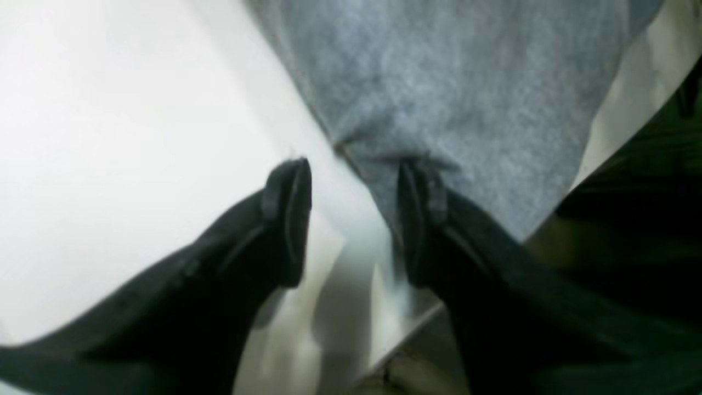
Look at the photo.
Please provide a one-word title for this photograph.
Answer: Fabric
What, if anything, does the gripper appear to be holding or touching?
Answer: Possibly the edge of a grey cloth
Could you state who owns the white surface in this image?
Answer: The photograph does not show who owns the white surface.
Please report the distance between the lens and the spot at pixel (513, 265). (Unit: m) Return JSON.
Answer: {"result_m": 0.062}
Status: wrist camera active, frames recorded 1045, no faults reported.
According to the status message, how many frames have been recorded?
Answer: The status message reports that 1045 frames have been recorded.
